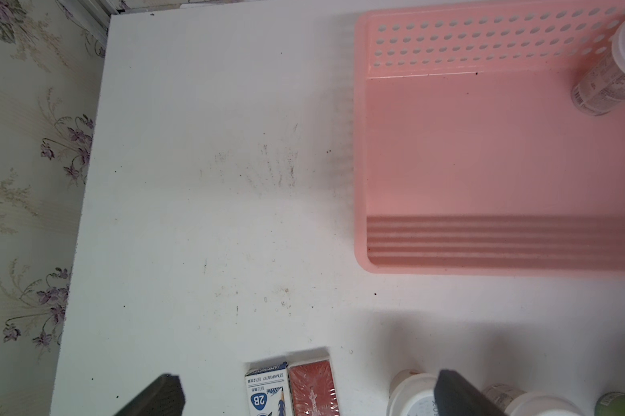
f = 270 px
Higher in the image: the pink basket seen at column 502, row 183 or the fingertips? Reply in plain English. The pink basket seen at column 502, row 183 is higher in the image.
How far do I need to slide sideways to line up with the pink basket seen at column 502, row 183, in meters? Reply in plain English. I'd say 0.224 m right.
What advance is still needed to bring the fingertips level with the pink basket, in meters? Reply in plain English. About 0.241 m.
